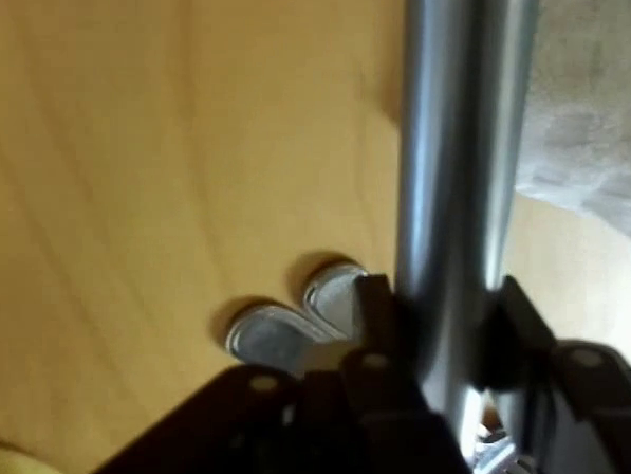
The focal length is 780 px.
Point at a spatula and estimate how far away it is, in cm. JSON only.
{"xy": [468, 112], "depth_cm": 12.3}
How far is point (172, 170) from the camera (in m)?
0.205
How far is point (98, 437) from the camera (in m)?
0.250
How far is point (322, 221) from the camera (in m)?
0.232
